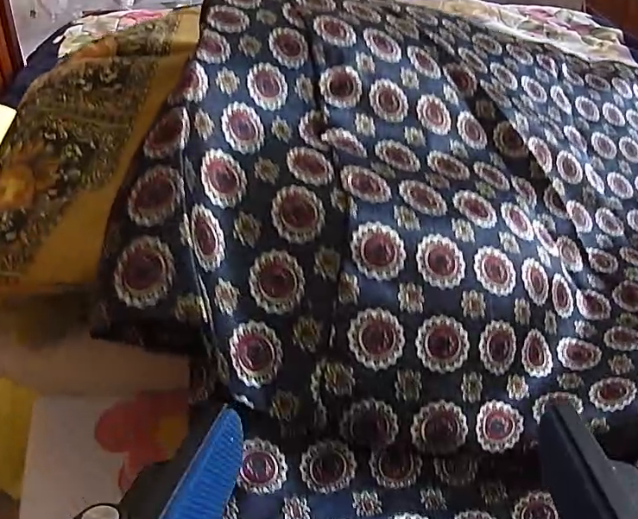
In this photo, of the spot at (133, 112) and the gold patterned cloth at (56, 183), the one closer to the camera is the gold patterned cloth at (56, 183).
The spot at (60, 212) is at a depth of 16 centimeters.
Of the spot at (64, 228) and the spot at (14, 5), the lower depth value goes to the spot at (64, 228).
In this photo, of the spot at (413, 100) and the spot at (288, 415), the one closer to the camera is the spot at (288, 415).
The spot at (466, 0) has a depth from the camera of 125 centimeters.
